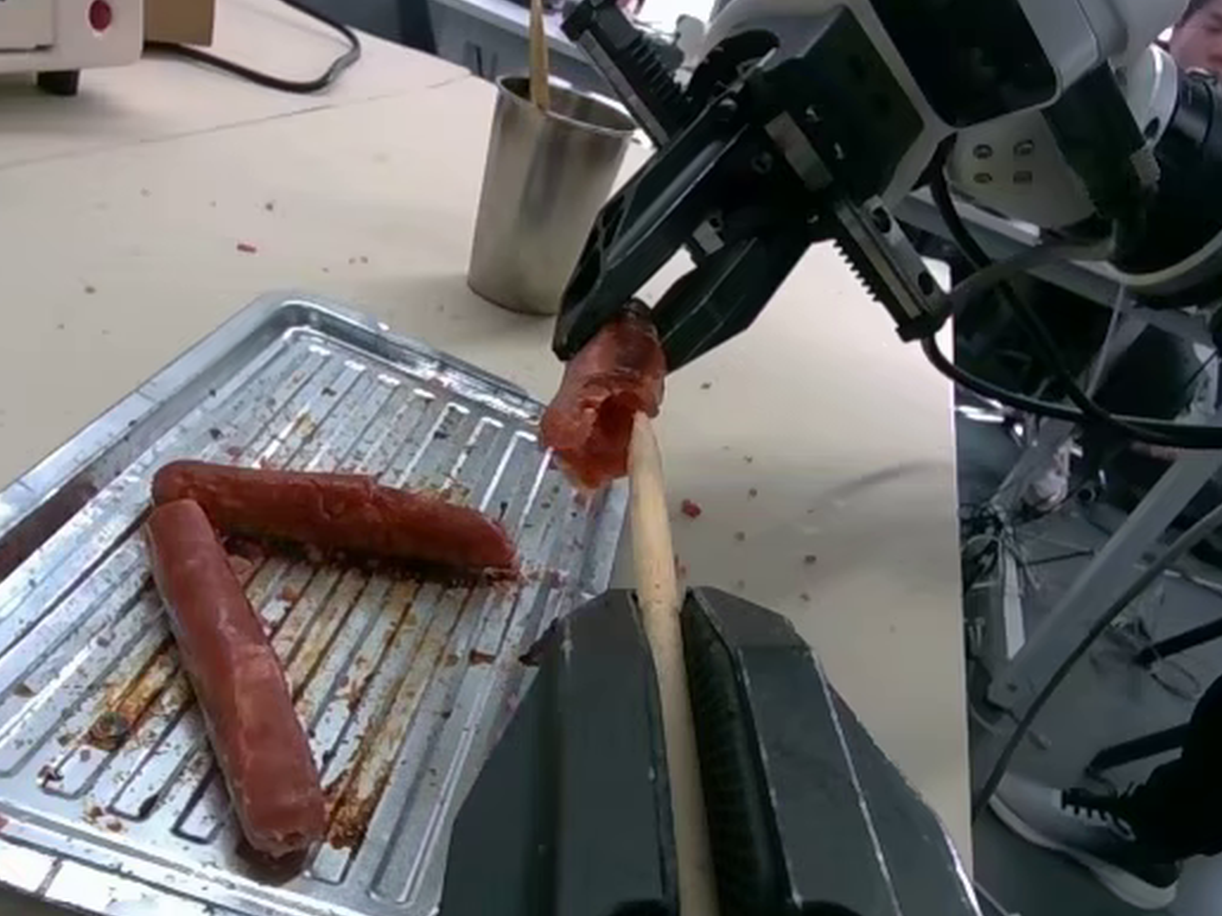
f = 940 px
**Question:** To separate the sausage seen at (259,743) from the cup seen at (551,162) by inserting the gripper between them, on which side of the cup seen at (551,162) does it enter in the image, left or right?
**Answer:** left

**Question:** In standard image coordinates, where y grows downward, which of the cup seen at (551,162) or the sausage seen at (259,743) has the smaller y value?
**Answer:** the cup

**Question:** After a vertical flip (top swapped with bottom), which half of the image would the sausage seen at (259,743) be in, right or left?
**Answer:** left

